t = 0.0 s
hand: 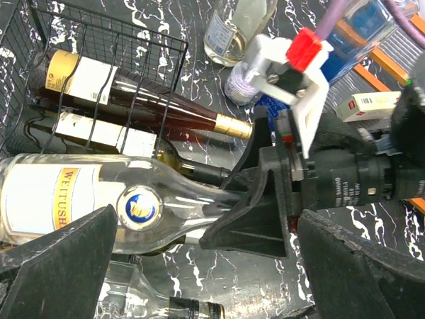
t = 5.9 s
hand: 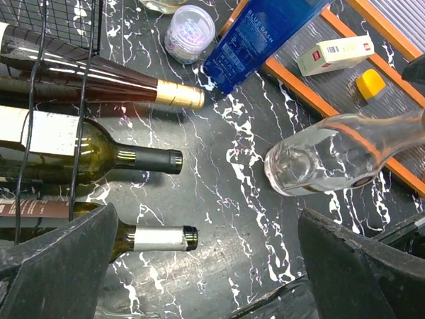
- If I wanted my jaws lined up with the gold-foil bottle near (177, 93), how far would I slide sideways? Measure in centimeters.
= 3.8 to the left
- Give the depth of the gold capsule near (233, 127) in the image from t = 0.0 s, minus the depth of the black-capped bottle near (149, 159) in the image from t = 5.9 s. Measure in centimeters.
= 13.0
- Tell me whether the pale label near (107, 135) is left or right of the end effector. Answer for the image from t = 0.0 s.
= left
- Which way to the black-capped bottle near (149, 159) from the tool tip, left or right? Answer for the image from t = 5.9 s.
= left
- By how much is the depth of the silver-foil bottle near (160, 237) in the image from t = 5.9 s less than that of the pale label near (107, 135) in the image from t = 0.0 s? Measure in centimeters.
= 6.0
